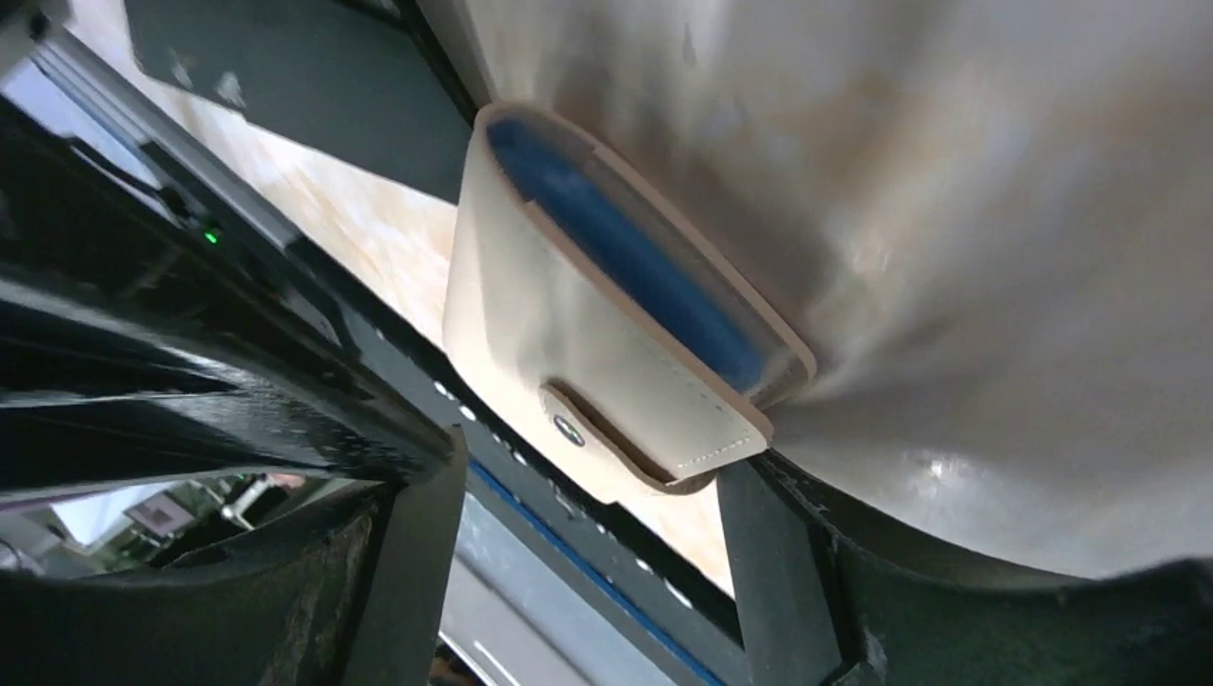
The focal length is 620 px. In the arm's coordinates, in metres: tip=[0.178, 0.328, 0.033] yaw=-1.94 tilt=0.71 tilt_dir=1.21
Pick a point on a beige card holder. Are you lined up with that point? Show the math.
Beige card holder: at (595, 385)
Going straight down, the gripper lands at: (590, 432)
Offset right in the picture ≈ 0.005 m
Offset up in the picture ≈ 0.028 m
Picture right, in the arm's axes = (cos(yaw), sin(yaw)) = (cos(-1.94), sin(-1.94)) = (-0.361, -0.933)
Picture up, in the arm's axes = (-sin(yaw), cos(yaw)) = (0.933, -0.361)
Move = offset right · picture right + offset up · picture up = 0.005 · (-0.361, -0.933) + 0.028 · (0.933, -0.361) = (0.024, -0.015) m
Goal = tip + move = (0.178, 0.328) + (0.024, -0.015) = (0.202, 0.313) m
Length of the move = √(0.024² + (-0.015)²) = 0.028 m
Lined up (within 0.02 m)? 0.028 ≥ 0.02, so no
